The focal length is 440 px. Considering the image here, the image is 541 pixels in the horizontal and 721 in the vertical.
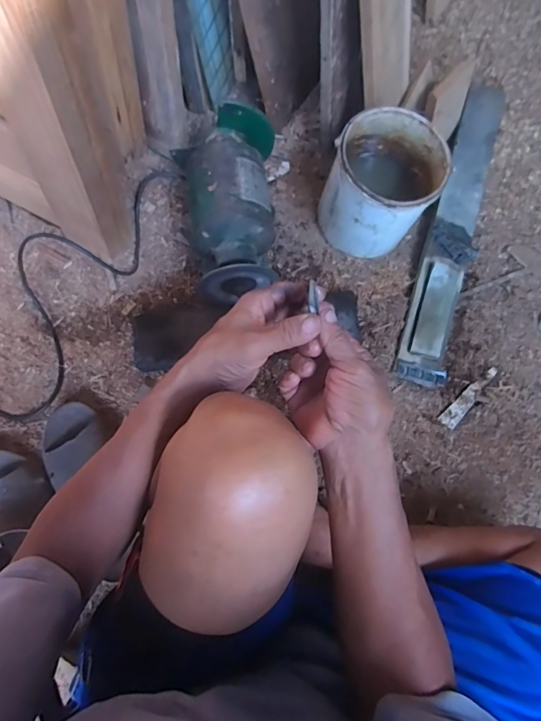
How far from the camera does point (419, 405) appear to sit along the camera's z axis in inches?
29.87

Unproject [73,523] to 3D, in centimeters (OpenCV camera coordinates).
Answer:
(-17.1, 14.1, 38.1)

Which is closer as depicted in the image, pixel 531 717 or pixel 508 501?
pixel 531 717

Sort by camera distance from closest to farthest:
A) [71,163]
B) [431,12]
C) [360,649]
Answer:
[360,649]
[71,163]
[431,12]

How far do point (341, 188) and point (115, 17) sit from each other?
42.2 cm

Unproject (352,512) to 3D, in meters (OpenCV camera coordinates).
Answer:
(0.069, 0.127, 0.369)

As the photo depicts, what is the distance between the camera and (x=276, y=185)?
2.798 ft

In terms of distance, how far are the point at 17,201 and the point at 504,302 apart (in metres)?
0.89

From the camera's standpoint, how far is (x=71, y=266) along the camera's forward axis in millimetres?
784

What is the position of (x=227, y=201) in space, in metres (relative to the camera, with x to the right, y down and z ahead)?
(-0.062, -0.228, 0.631)

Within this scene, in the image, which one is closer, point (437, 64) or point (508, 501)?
point (508, 501)

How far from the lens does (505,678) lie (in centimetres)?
46.2

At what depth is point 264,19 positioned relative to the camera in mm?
725

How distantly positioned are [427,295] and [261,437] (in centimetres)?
57.4

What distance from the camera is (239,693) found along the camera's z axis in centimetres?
34.2

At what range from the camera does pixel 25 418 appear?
73.6 cm

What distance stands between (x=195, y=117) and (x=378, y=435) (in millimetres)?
821

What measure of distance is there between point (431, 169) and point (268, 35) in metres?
0.36

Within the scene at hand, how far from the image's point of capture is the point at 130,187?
83.7 centimetres

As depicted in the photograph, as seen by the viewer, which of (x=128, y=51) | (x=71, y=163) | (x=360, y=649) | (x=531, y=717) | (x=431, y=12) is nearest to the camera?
(x=360, y=649)

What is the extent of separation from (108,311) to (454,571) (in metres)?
0.66

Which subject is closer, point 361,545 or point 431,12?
point 361,545

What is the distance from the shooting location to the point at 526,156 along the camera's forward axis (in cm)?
92.3
